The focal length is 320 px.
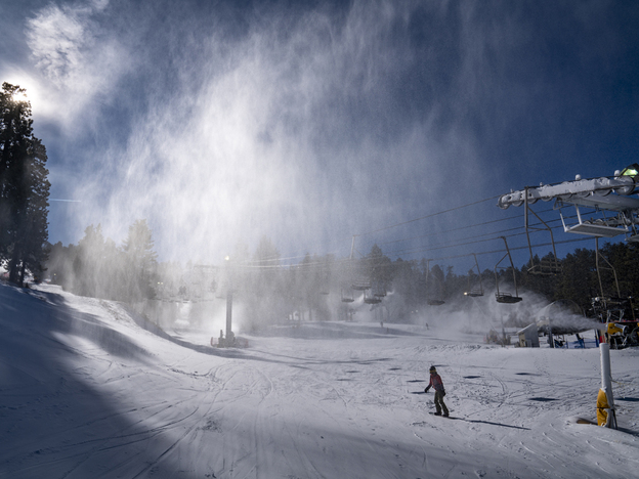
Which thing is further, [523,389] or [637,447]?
[523,389]

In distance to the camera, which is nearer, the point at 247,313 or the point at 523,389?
the point at 523,389

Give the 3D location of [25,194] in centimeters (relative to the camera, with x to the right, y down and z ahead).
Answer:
(-2442, -366, 2530)

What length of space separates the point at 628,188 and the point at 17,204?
129 ft

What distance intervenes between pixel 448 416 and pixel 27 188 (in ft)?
111

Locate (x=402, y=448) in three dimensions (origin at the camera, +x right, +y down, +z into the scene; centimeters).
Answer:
(212, 539, 828)

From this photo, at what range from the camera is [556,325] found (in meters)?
44.7

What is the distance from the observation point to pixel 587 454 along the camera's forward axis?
325 inches

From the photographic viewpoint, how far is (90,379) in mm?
10742

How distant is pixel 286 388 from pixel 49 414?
10098mm

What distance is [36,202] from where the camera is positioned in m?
36.2

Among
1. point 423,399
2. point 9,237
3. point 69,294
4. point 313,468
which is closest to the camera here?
point 313,468

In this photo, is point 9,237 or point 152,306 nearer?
point 9,237

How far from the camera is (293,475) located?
20.8ft

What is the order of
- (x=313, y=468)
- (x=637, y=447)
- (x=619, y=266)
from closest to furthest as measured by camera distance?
(x=313, y=468) < (x=637, y=447) < (x=619, y=266)

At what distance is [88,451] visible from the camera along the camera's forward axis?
6.24 metres

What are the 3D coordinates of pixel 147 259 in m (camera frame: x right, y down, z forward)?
(-31.22, 3.68, 56.38)

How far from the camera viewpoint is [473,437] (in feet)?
31.3

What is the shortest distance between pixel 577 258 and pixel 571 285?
10.8 meters

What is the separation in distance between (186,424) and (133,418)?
4.84 feet

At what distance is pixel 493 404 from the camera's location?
13.2m

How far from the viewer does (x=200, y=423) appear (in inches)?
354

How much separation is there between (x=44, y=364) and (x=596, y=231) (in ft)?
72.8
